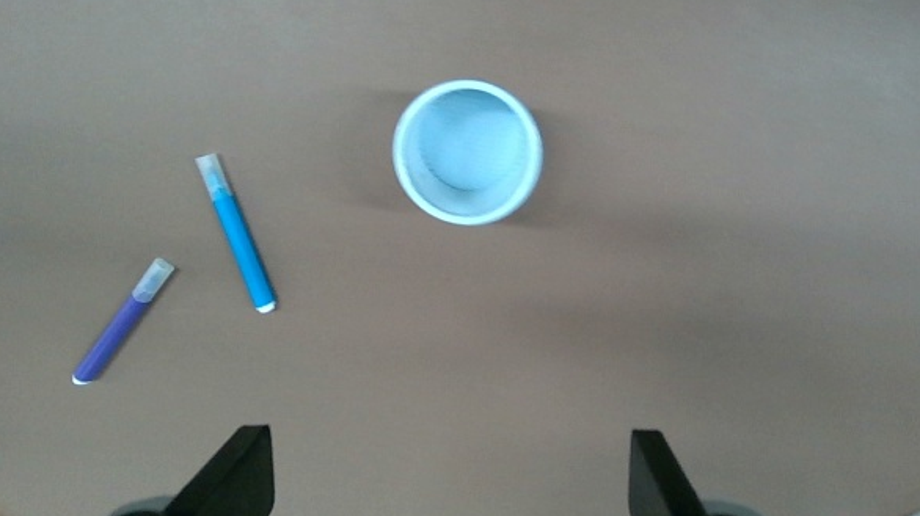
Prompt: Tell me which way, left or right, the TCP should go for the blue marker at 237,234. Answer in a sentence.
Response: Horizontally, the blue marker at 237,234 is offset from the gripper to the left.

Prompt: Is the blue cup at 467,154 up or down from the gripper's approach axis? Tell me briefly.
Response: Move the gripper up.

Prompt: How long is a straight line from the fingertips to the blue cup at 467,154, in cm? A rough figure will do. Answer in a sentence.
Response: Measured from the fingertips, the blue cup at 467,154 is 33 cm away.

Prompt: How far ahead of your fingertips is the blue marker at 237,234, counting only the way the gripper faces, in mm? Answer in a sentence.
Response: Along the gripper's pointing direction, the blue marker at 237,234 lies ahead of the fingertips by 318 mm.

